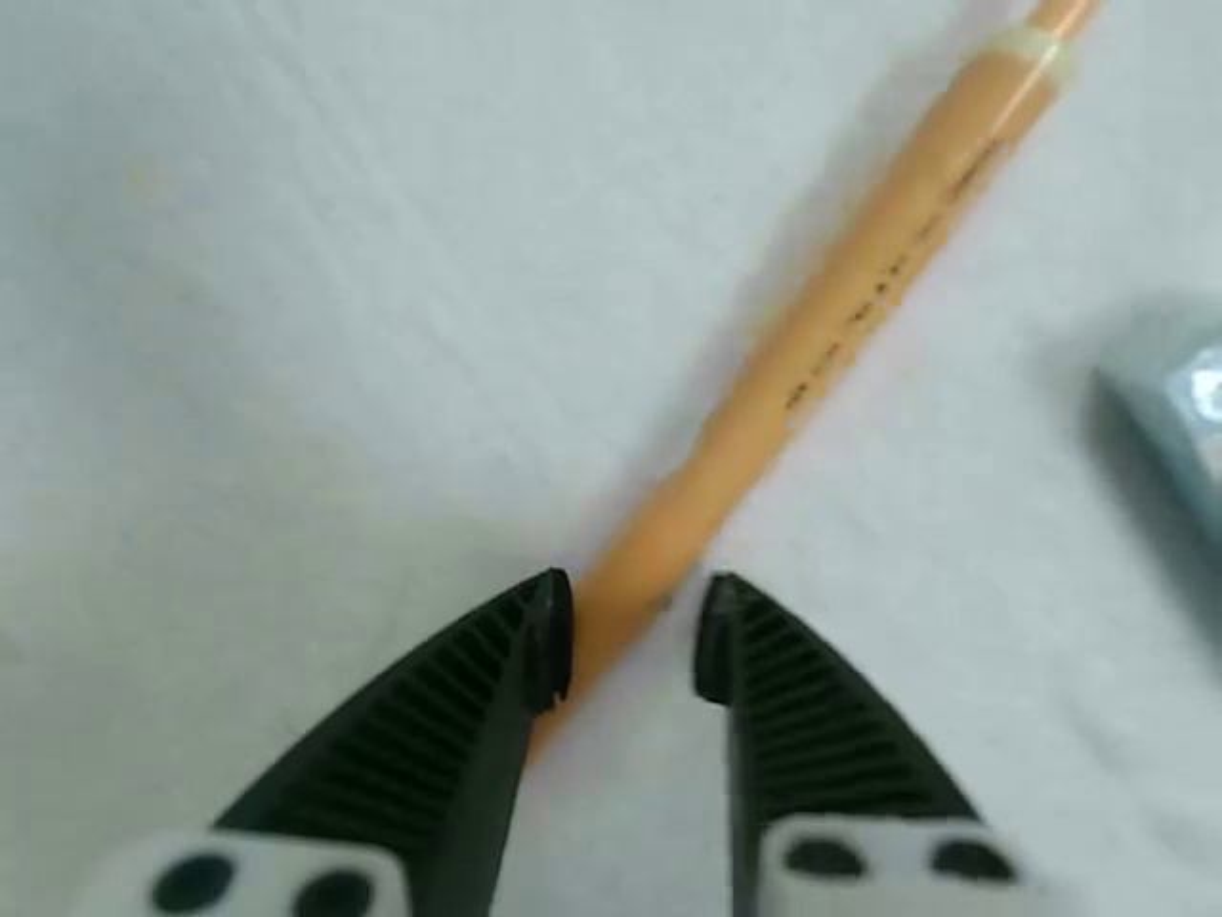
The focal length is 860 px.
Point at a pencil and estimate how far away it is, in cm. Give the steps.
Position in the image: (841, 344)
Edge pixels: (779, 313), (849, 366)
Span in the image = sqrt((849 - 779)^2 + (366 - 313)^2) = 88 px
Actual span: about 1.3 cm
Distance from the camera = focal length * actual span / span in the image = 860 * 1.3 / 88 = 12.7 cm
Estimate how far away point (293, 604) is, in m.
0.156
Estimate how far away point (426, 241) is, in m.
0.137
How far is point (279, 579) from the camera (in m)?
0.155
